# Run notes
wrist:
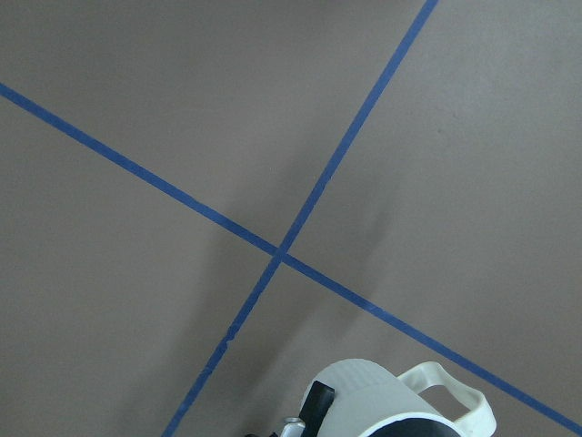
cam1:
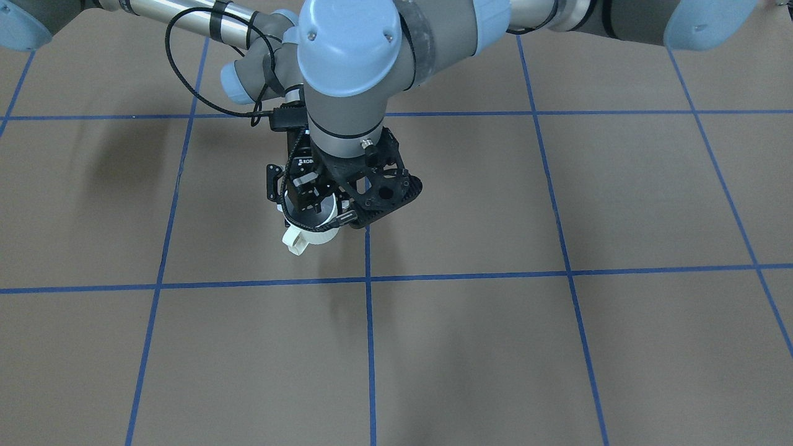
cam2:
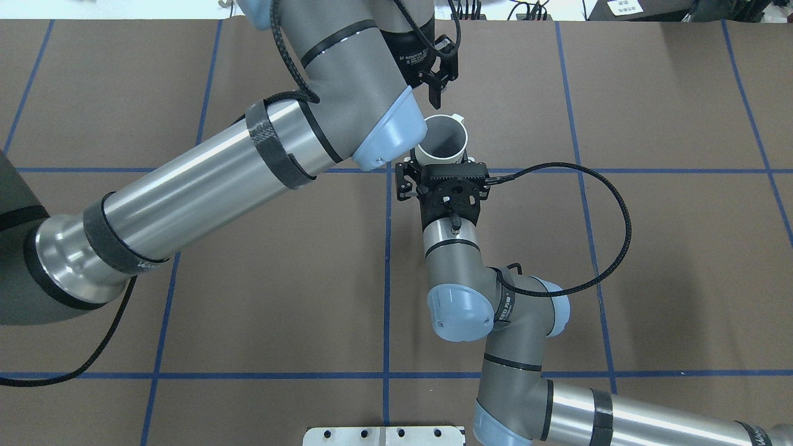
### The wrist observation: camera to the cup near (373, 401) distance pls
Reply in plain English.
Roughly 22.2 cm.

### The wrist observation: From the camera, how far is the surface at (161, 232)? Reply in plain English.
It's 40.7 cm away.

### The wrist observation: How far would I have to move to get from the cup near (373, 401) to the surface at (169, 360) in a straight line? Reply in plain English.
Somewhere around 25.9 cm.

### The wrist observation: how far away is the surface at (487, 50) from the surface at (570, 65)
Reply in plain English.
The distance is about 8.6 cm.

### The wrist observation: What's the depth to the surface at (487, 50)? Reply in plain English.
Approximately 40.8 cm.

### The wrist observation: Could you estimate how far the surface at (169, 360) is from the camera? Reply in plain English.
41.9 cm from the camera.

